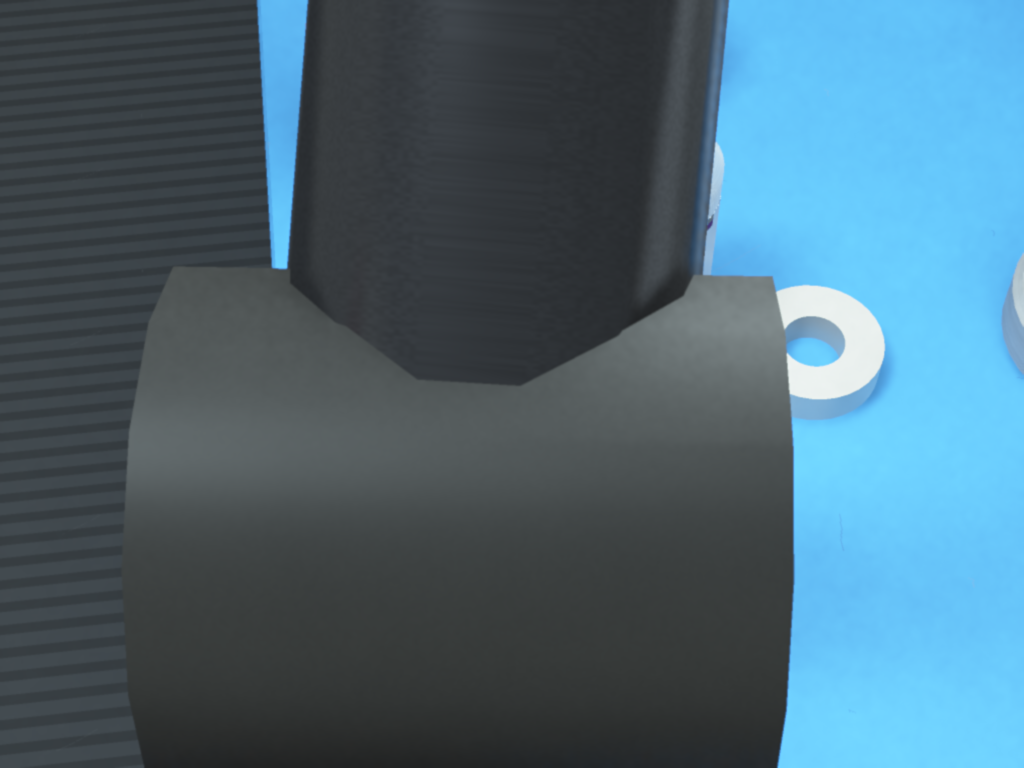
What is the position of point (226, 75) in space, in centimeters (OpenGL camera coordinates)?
(-29.9, 32.3, -191.9)

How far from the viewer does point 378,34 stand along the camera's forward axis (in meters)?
0.24

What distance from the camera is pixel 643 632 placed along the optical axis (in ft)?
0.75

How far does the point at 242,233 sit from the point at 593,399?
159.5 centimetres

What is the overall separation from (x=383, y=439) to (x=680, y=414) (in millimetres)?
38

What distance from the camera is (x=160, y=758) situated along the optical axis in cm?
24.1

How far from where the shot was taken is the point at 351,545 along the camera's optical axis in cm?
22.8

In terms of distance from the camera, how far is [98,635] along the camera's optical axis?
1.55 metres

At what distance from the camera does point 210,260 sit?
1778 millimetres

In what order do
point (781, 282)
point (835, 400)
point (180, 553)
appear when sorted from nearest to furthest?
point (180, 553), point (835, 400), point (781, 282)

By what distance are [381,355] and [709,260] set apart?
672 millimetres

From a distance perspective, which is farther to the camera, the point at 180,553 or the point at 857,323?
the point at 857,323

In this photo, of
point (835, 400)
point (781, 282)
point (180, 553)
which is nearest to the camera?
point (180, 553)

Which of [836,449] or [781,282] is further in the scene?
[781,282]

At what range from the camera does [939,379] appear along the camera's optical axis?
936 millimetres

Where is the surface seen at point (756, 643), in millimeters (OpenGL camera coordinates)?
(30, -32, -228)

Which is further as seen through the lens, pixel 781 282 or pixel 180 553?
pixel 781 282

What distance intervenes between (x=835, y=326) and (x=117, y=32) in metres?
1.23

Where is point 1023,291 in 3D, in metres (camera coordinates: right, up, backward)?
(0.258, 0.047, -0.924)

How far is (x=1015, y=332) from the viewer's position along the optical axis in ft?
3.04

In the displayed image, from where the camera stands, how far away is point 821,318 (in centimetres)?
93.7

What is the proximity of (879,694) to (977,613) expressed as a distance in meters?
0.07
